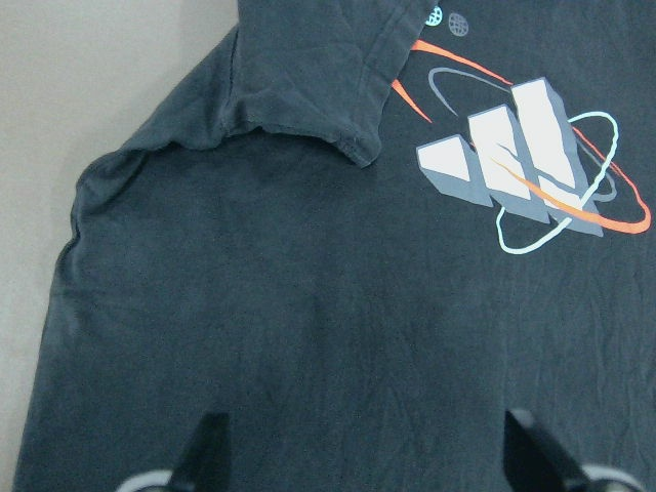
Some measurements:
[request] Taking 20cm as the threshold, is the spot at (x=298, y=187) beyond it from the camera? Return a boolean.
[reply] True
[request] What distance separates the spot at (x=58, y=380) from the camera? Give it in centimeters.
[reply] 22cm.
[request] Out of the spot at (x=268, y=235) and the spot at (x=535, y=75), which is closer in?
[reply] The spot at (x=268, y=235).
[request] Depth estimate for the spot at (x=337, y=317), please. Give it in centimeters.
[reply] 27cm.
